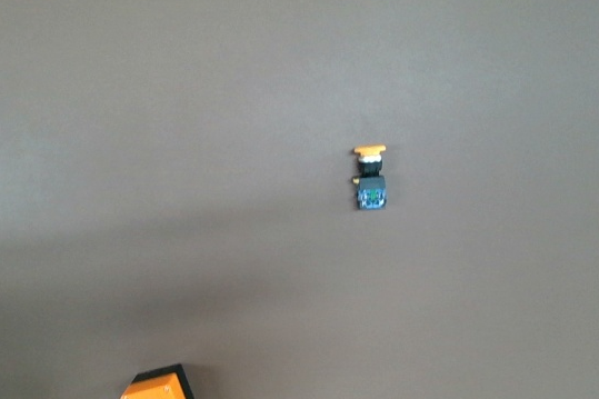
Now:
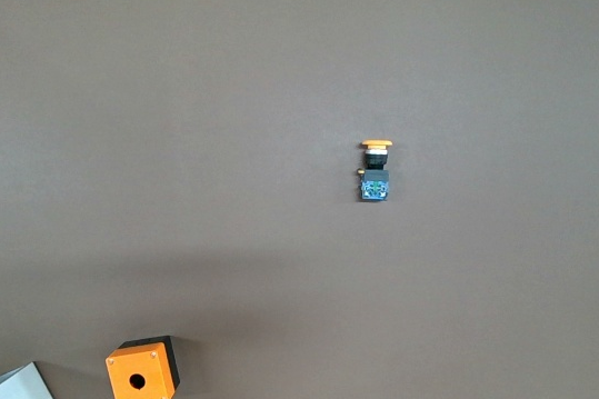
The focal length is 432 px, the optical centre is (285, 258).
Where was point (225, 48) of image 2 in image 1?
[198, 66]
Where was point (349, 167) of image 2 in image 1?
[343, 175]
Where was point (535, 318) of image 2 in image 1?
[548, 307]
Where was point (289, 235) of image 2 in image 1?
[288, 252]
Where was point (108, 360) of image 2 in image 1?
[123, 398]
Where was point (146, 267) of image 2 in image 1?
[148, 299]
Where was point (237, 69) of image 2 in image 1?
[214, 87]
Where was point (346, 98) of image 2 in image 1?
[332, 104]
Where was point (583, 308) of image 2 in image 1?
[598, 292]
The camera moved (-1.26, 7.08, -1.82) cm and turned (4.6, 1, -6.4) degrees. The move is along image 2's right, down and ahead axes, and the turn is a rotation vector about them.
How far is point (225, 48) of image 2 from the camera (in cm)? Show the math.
In image 1: (198, 66)
Lens distortion: small
Corrected for the turn = (198, 66) rotated by (-4.6, -1, 6.4) degrees = (213, 97)
Disparity in y = 97 - 48 = 49 px
Pixels from centre = 97 - 258 = -161 px
Depth = (focal length * move down - pixels from centre * move ahead) / disparity = (432 * 7.08 - (-161) * (-1.82)) / 49 = (3058.56 - 293.02) / 49 = 2765.54 / 49 = 56.4 cm
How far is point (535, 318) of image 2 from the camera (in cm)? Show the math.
In image 1: (548, 307)
Lens distortion: small
Corrected for the turn = (548, 307) rotated by (-4.6, -1, 6.4) degrees = (533, 371)
Disparity in y = 371 - 318 = 53 px
Pixels from centre = 371 - 258 = 113 px
Depth = (focal length * move down - pixels from centre * move ahead) / disparity = (432 * 7.08 - 113 * (-1.82)) / 53 = (3058.56 - (-205.66)) / 53 = 3264.22 / 53 = 61.6 cm
